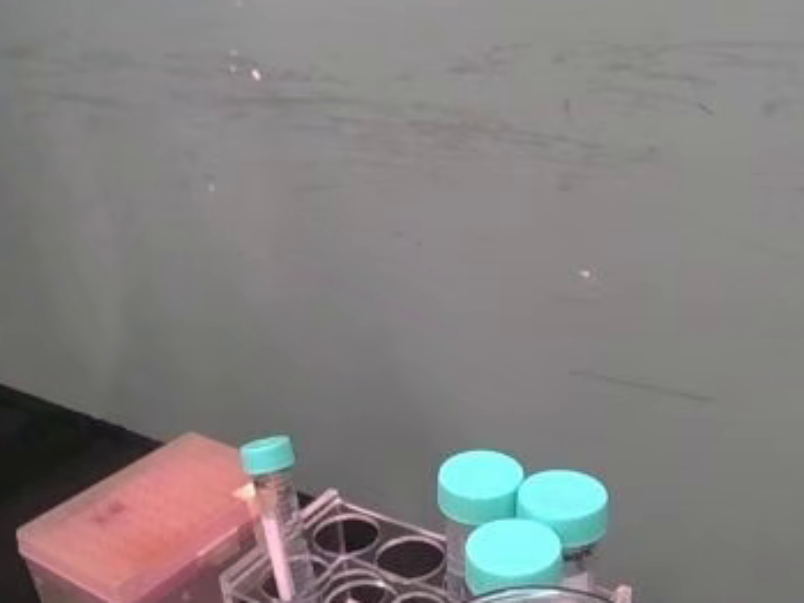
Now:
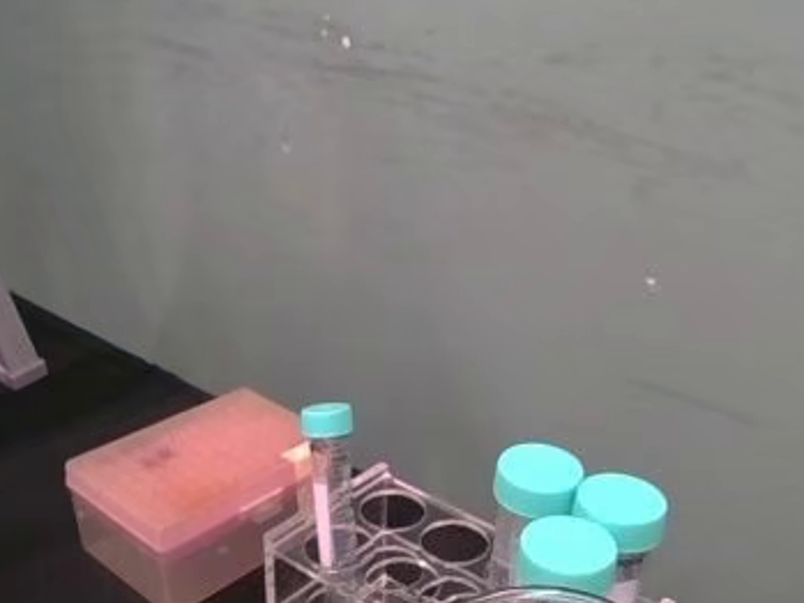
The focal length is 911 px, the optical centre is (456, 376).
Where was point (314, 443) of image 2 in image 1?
[257, 479]
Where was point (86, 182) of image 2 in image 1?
[15, 245]
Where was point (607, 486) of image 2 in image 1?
[547, 484]
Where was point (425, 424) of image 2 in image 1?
[384, 443]
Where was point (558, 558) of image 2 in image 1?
[503, 561]
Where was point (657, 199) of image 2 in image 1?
[579, 193]
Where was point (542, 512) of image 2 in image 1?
[486, 517]
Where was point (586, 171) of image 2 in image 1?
[506, 174]
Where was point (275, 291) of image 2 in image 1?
[218, 330]
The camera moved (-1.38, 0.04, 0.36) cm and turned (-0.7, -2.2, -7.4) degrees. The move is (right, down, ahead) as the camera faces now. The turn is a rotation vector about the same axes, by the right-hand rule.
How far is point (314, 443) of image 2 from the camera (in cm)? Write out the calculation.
In image 1: (257, 479)
Lens distortion: small
Without the rotation = (257, 479) rotated by (0.7, 2.2, 7.4) degrees = (283, 443)
Parallax in x = 283 − 314 = -31 px
Pixels from centre = 283 − 456 = -173 px
Depth = (focal length × move right − pixels from centre × move ahead) / parallax = (911 × (-1.38) − (-173) × 0.36) / (-31) = (-1257.18 − (-62.28)) / (-31) = -1194.9 / (-31) = 38.5 cm
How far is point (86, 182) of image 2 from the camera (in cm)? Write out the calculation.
In image 1: (15, 245)
Lens distortion: small
Without the rotation = (15, 245) rotated by (0.7, 2.2, 7.4) degrees = (77, 183)
Parallax in x = 77 − 86 = -9 px, too small to triangulate
Depth by eye ≈ 112.5 cm
